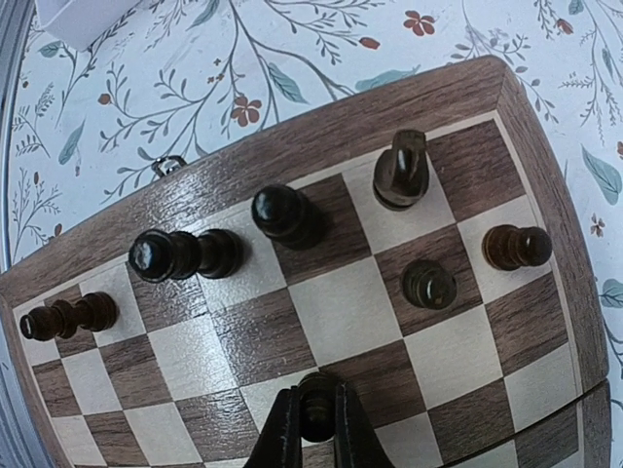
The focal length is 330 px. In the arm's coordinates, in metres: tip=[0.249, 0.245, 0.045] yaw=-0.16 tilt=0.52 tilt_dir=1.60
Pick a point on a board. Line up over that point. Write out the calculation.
Board: at (173, 387)
Going straight down, the gripper lands at: (320, 388)
Offset right in the picture ~ -0.058 m
Offset up in the picture ~ -0.006 m
Picture right, in the arm's axes = (cos(yaw), sin(yaw)) = (cos(-0.16), sin(-0.16)) = (0.987, -0.159)
Picture up, in the arm's axes = (-sin(yaw), cos(yaw)) = (0.159, 0.987)
Move = offset right * picture right + offset up * picture up = -0.058 * (0.987, -0.159) + (-0.006) * (0.159, 0.987) = (-0.058, 0.003) m
New position = tip + move = (0.249, 0.245) + (-0.058, 0.003) = (0.191, 0.248) m
Length of the move = sqrt((-0.058)**2 + 0.003**2) = 0.058 m
Lined up to begin with (within 0.02 m)? 0.058 >= 0.02, so no
